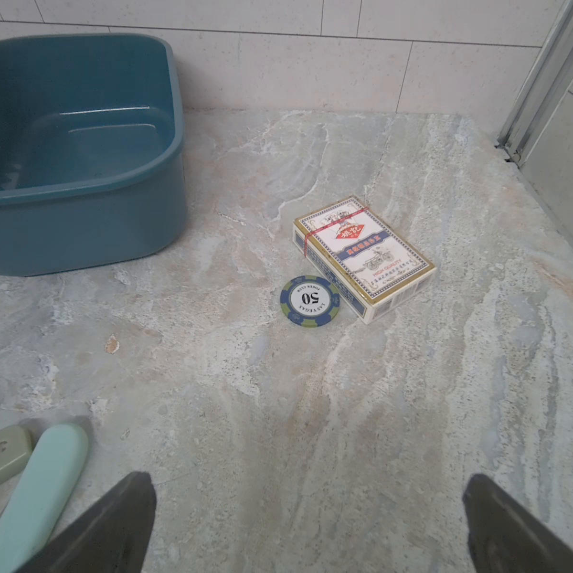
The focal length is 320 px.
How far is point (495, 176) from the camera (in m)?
0.323
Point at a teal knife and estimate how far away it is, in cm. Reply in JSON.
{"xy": [33, 495], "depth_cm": 14.3}
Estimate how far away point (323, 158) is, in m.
0.325
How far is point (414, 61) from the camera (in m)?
0.357
